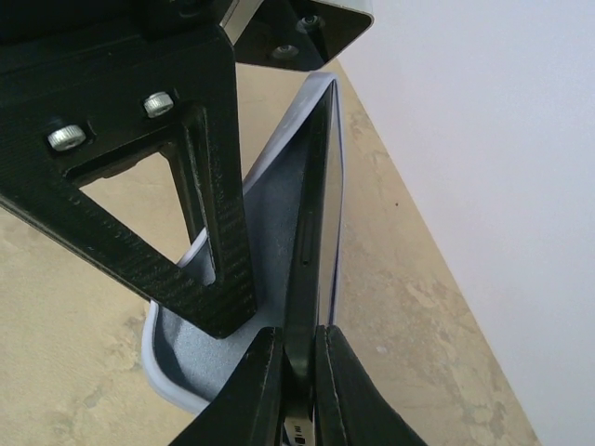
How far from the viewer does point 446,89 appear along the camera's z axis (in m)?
0.491

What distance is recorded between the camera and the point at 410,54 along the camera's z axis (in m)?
0.522

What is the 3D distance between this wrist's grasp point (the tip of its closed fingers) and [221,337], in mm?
22

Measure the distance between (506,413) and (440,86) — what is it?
1.473 ft

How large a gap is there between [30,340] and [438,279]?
47.5 cm

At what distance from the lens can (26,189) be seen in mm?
69

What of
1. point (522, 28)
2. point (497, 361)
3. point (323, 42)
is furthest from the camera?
point (497, 361)

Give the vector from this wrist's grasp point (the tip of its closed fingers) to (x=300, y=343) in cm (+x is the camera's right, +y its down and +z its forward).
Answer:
(0.0, -0.5, -1.1)

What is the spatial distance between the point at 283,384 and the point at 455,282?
518 mm

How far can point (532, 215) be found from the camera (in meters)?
0.440

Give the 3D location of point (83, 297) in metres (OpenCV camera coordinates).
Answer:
(-0.175, 0.063, 0.295)

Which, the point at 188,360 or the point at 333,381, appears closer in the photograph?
the point at 333,381

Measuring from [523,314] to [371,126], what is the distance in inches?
13.78

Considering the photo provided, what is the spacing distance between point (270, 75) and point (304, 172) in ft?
1.475

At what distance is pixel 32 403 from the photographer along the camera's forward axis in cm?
25.4

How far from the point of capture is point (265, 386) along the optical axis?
0.205 ft

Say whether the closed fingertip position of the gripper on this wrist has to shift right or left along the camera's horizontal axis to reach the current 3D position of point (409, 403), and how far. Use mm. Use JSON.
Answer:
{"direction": "right", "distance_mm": 126}

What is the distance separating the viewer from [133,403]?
28.2cm

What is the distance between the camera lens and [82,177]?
0.328ft

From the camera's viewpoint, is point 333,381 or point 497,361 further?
point 497,361

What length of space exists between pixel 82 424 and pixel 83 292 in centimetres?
9.8

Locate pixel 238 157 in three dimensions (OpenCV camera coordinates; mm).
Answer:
(-16, -17, 97)

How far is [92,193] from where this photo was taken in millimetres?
333

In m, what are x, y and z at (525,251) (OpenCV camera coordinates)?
(0.287, 0.038, 0.454)

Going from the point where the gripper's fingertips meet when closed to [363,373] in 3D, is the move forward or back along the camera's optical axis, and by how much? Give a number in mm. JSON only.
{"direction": "back", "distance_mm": 29}

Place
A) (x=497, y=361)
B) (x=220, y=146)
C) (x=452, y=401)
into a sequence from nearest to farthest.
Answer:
(x=220, y=146), (x=452, y=401), (x=497, y=361)

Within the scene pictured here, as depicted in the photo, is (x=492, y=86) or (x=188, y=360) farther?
(x=492, y=86)
